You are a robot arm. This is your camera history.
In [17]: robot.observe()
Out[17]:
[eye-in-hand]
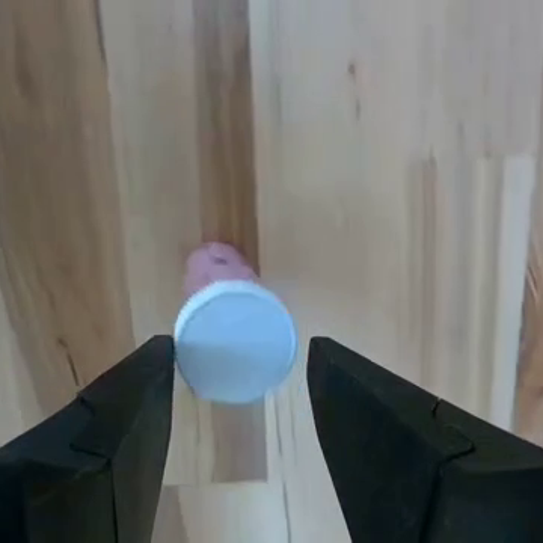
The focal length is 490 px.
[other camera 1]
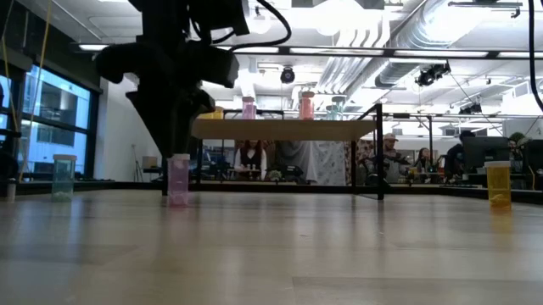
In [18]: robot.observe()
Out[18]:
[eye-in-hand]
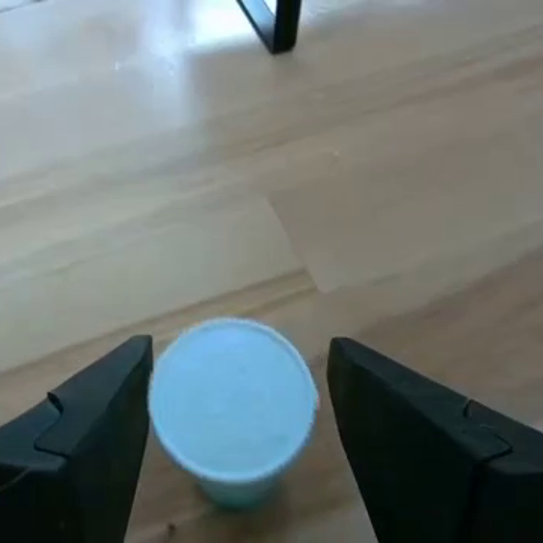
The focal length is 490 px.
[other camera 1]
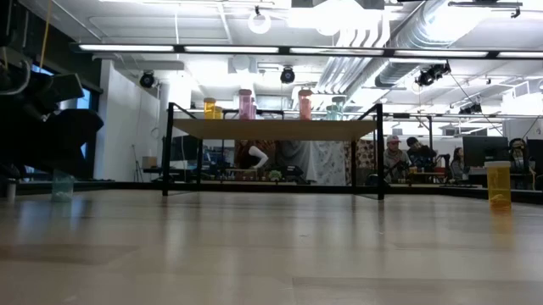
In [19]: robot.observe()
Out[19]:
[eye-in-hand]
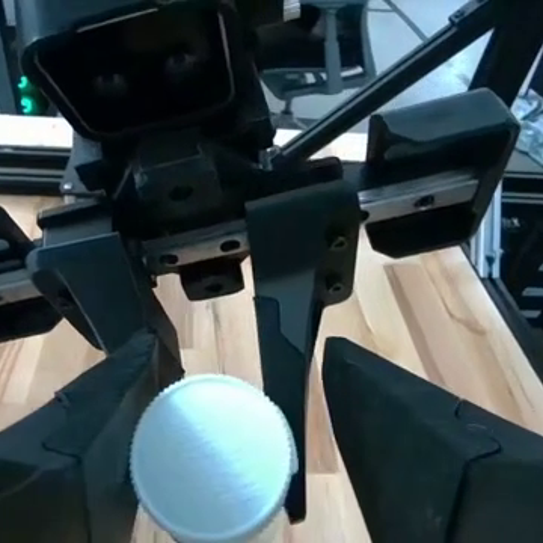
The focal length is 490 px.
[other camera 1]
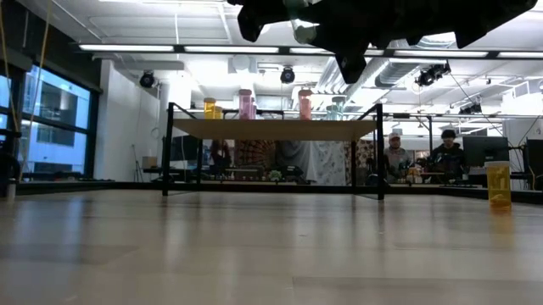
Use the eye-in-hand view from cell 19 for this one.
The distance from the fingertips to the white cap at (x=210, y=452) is 0.033 m.
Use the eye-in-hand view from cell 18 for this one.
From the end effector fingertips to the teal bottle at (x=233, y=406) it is 0.037 m.
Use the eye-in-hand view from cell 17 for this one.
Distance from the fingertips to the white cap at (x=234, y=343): 0.009 m.
